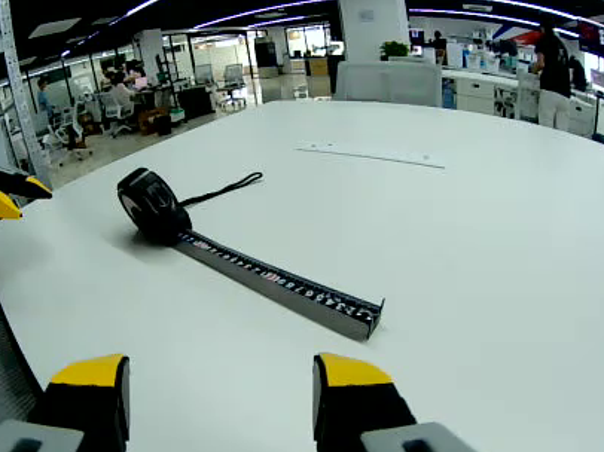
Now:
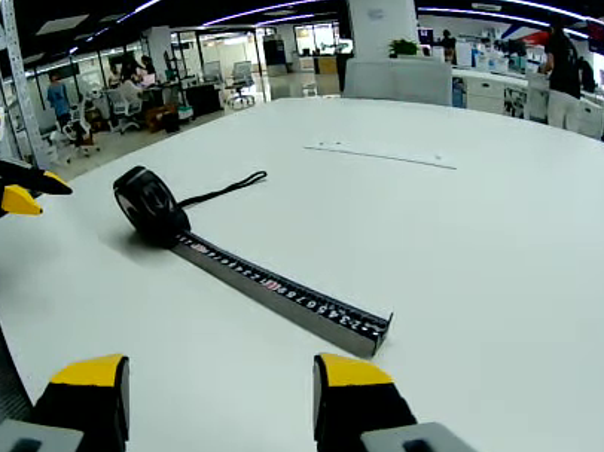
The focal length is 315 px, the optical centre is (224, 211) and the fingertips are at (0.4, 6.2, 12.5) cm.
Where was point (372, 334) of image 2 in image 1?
[366, 318]
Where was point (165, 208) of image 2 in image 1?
[168, 208]
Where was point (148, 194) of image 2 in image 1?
[151, 194]
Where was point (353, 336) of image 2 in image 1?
[347, 321]
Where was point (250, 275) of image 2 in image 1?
[251, 269]
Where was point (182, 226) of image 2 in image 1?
[184, 225]
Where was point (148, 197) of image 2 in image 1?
[151, 196]
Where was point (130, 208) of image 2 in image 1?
[133, 208]
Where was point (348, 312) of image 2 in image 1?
[343, 300]
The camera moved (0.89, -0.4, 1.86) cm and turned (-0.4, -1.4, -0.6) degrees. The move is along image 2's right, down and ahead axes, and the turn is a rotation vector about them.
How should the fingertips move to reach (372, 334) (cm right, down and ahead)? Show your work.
Match in image 1: (366, 318)
Lens distortion: too large to triangulate
Depth ≈ 18.3 cm
Right of the camera ≈ 9.9 cm
Down from the camera ≈ 8.2 cm
From the fingertips = (right, down, depth) − fingertips = (9.9, 8.2, 18.3) − (0.4, 6.2, 12.5) = (9.5, 2.0, 5.8) cm
Between the fingers? no
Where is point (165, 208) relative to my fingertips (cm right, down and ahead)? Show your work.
Match in image 1: (168, 208)
Lens distortion: small
With the camera's turn undone = (168, 208) rotated by (0.4, 1.4, 0.6) degrees = (176, 205)
Parallax in x = 176 − 165 = 11 px
Pixels from centre = 176 − 224 = -48 px
Depth = (focal length × move right − pixels from centre × move ahead) / parallax = (315 × 0.89 − (-48) × 1.86) / 11 = (280.35 − (-89.28)) / 11 = 369.63 / 11 = 33.6 cm
Right of the camera = (x − centre x) × depth / focal length = (165 − 224) × 33.6 / 315 = -6.3 cm
Down from the camera = (y − centre y) × depth / focal length = (208 − 211) × 33.6 / 315 = -0.3 cm
From the fingertips = (right, down, depth) − fingertips = (-6.3, -0.3, 33.6) − (0.4, 6.2, 12.5) = (-6.7, -6.5, 21.1) cm
Between the fingers? no
